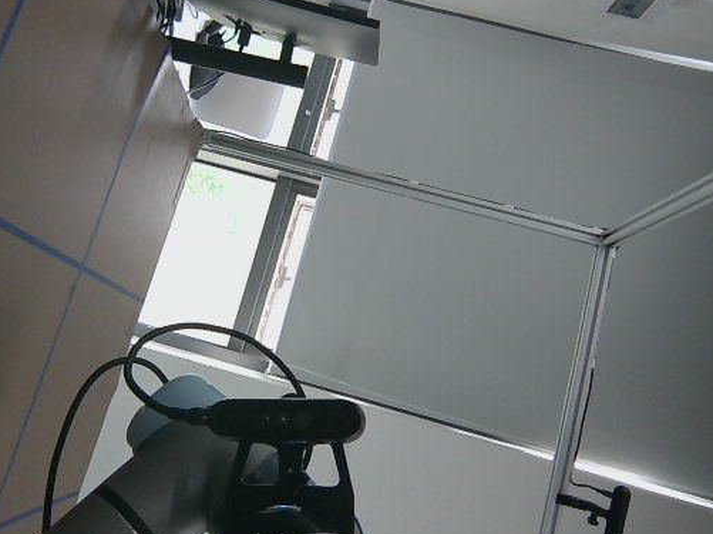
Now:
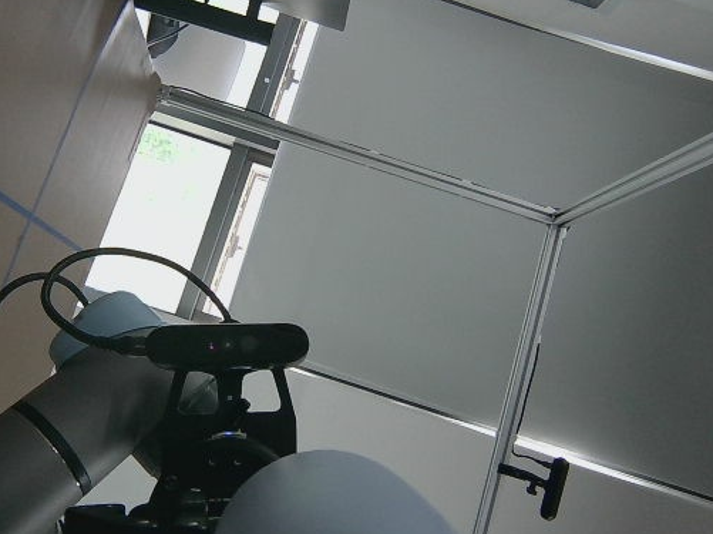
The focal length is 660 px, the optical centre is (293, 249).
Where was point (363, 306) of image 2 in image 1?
[413, 333]
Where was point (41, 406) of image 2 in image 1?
moved
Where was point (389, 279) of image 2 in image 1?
[438, 304]
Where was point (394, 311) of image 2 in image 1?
[446, 336]
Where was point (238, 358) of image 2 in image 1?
moved
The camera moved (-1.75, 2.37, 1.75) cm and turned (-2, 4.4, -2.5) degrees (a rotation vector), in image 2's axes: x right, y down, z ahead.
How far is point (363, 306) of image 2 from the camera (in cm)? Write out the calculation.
Match in image 1: (413, 333)
Lens distortion: small
With the camera's turn undone = (413, 333) rotated by (2, -4.4, 2.5) degrees = (358, 313)
Parallax in y = 313 − 306 = 7 px, too small to triangulate
Depth by eye ≈ 241.4 cm
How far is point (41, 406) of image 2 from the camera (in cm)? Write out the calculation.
Match in image 1: it moved, so can't triangulate
Depth by eye ≈ 38.5 cm
